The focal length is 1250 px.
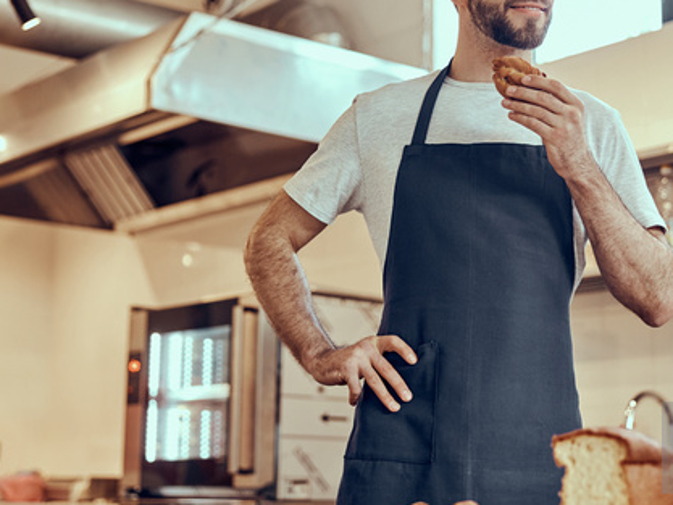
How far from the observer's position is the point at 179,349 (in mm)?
5170

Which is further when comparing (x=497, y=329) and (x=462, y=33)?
(x=462, y=33)

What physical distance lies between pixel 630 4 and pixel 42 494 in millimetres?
3646

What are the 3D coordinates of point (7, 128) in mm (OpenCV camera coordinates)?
(-1317, -499, 5061)

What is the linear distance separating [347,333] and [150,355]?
2.99 feet

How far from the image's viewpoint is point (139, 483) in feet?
16.8

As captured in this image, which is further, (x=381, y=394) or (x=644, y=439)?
(x=381, y=394)

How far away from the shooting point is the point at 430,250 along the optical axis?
1685 mm

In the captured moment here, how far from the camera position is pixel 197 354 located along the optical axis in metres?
5.07

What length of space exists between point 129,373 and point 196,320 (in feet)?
1.67

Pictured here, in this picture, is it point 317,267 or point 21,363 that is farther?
point 21,363

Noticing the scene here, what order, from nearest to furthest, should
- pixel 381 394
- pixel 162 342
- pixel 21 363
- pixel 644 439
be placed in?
pixel 644 439 < pixel 381 394 < pixel 162 342 < pixel 21 363

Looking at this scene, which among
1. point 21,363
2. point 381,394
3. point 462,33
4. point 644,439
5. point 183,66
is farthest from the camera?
point 21,363

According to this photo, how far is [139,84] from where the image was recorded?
14.1 ft

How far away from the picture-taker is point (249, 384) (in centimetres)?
466

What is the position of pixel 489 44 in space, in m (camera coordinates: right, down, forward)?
(0.23, -0.31, 1.86)

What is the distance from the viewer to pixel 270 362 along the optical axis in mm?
4694

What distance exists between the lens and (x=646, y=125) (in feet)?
13.6

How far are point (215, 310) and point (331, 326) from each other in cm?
47

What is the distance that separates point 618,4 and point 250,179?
5.65ft

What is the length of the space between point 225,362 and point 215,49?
48.0 inches

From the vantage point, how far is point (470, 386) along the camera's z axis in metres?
1.60

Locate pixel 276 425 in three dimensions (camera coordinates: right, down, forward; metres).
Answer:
(-0.22, 0.64, 4.64)
